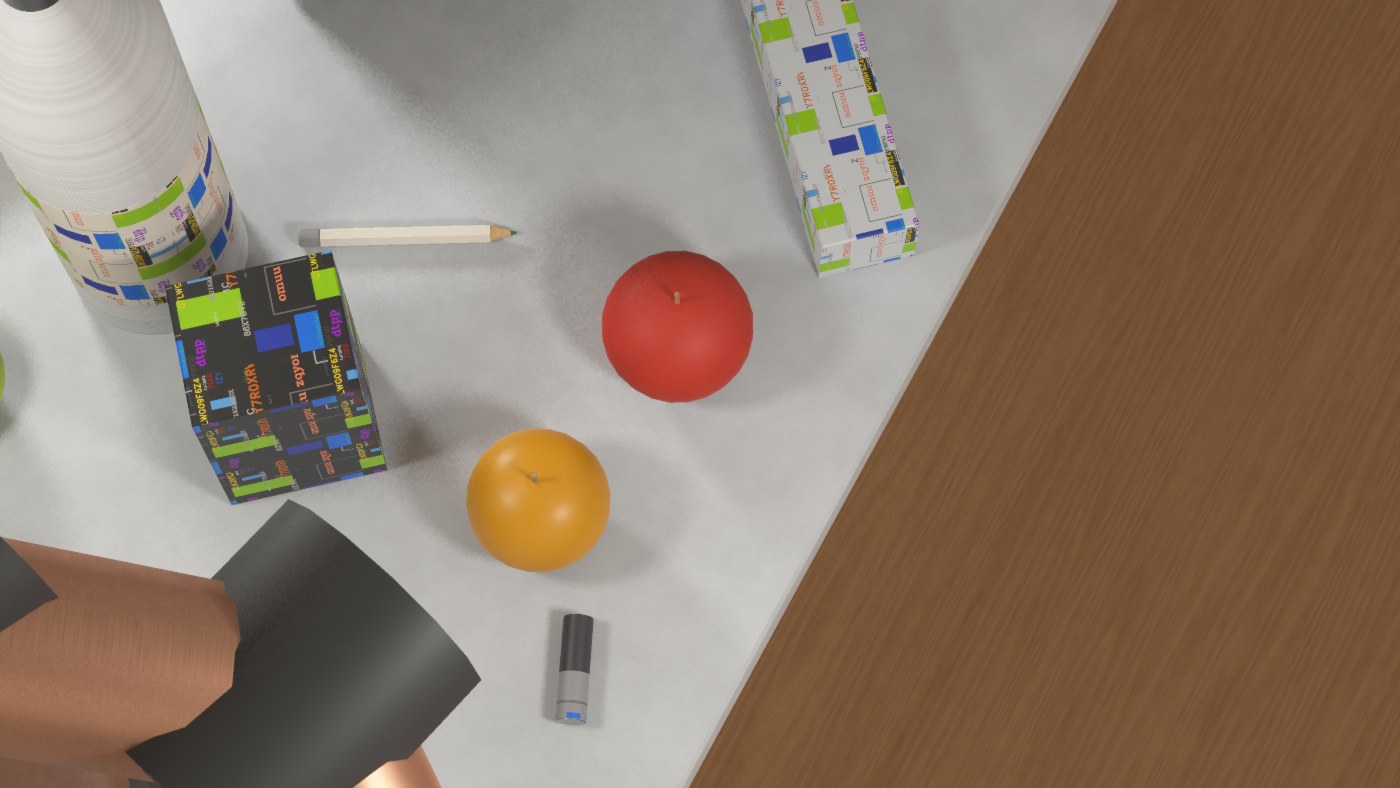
Between the pencil at pixel (401, 235) and the spot at pixel (1201, 155), what's closest to the camera? Answer: the pencil at pixel (401, 235)
Roughly how far is the spot at pixel (357, 429) from the battery at pixel (574, 669) in the actual scene? Answer: roughly 0.5 ft
Give me the depth of the battery at pixel (574, 669). Answer: roughly 4.6 ft
Is the box at pixel (275, 377) nearer than 3 ft to the camera or not? Return a boolean. Answer: false
From the camera's viewpoint, is the spot at pixel (1309, 608) closer in than the spot at pixel (132, 310)? Return a boolean. Answer: false
What's the depth to the spot at pixel (357, 429)? Answer: roughly 4.5 ft
Give me the depth of the spot at pixel (651, 258). Answer: roughly 4.7 ft
